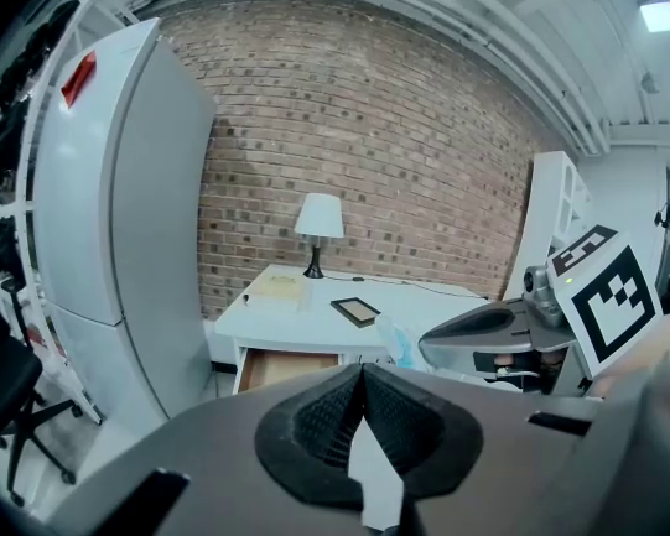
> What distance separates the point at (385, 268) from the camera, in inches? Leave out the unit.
41.4
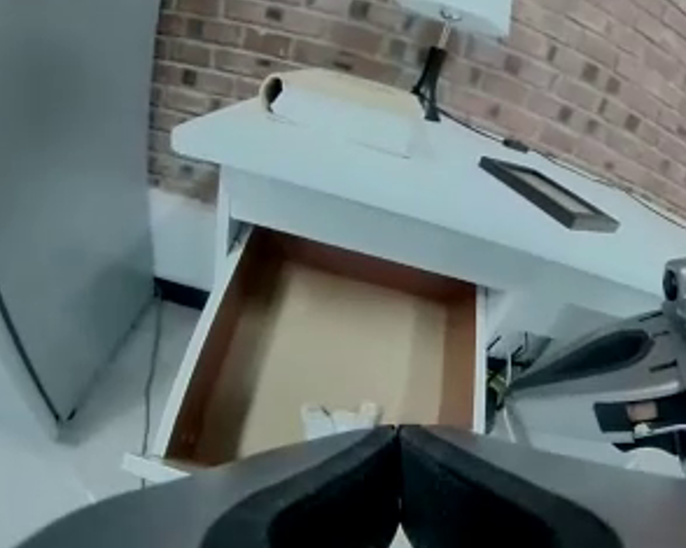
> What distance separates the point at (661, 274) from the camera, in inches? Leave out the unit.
11.5
